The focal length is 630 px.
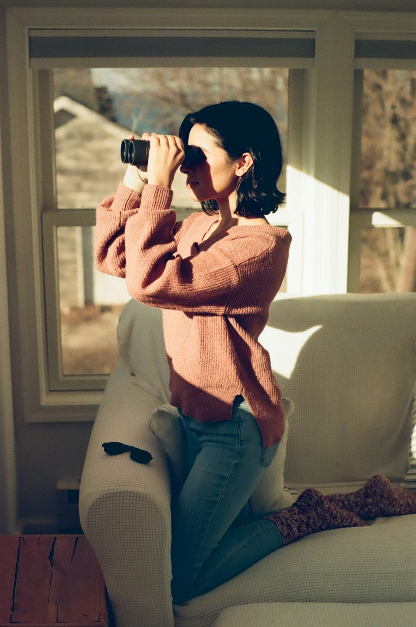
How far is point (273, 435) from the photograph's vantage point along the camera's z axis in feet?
4.77

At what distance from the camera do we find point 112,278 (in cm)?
247

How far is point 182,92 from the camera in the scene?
91.8 inches

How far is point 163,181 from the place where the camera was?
133 centimetres

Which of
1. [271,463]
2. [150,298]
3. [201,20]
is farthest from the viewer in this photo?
[201,20]

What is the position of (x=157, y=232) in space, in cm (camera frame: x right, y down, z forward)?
(-10, -17, 130)

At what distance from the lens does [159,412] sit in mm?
1564

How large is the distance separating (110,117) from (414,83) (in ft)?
3.84

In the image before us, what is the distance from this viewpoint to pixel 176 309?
4.43 ft

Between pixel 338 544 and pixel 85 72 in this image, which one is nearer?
pixel 338 544

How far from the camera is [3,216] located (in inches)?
88.2

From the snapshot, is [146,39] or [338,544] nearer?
[338,544]

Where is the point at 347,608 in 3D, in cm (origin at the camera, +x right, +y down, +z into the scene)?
(31, 65, 137)

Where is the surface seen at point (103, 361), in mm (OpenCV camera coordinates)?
(-422, 195, 2525)

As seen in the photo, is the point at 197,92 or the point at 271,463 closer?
the point at 271,463

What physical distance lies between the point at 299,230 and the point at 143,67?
0.81 m

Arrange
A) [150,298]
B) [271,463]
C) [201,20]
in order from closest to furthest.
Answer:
[150,298], [271,463], [201,20]

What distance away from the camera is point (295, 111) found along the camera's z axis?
93.9 inches

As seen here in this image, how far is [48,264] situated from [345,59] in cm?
132

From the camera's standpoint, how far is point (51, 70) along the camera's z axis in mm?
2303

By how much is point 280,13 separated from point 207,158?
1.06 metres

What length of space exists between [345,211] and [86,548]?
4.85 ft

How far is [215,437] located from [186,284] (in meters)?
0.37
